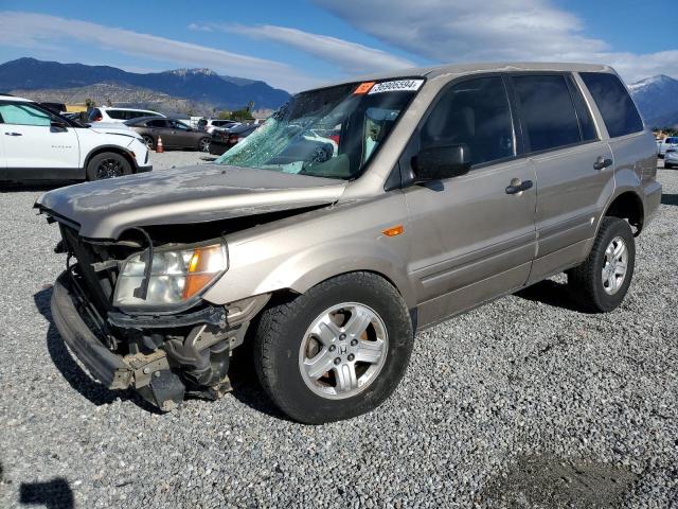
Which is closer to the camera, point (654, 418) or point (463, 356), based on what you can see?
point (654, 418)

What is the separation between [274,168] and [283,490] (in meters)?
1.87

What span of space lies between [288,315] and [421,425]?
97 centimetres

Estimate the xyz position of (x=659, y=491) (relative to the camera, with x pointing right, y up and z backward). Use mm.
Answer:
(1389, -1027, -2303)

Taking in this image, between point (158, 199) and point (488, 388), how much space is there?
216 cm

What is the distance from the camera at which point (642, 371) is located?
3377 mm

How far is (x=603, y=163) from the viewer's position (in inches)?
155

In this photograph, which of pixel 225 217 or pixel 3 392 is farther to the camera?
pixel 3 392

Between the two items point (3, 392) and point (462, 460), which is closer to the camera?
point (462, 460)

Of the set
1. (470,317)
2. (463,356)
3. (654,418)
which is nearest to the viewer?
(654,418)

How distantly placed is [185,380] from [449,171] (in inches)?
67.3

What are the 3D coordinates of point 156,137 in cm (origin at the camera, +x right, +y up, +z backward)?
(-776, 497, -2256)

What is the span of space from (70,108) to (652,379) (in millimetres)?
64616

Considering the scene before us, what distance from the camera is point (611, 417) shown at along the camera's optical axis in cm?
287

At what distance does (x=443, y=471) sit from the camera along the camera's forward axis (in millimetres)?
2449

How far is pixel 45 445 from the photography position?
264cm

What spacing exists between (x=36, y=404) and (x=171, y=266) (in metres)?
1.41

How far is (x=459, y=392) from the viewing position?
313 cm

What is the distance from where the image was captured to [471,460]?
8.28ft

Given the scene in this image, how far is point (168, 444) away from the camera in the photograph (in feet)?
8.78

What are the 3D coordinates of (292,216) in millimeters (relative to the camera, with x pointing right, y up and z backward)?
(-227, 185, -2619)

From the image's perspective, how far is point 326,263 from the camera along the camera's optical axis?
8.33 ft

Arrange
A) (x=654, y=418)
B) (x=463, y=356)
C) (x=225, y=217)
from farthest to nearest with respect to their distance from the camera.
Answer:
1. (x=463, y=356)
2. (x=654, y=418)
3. (x=225, y=217)
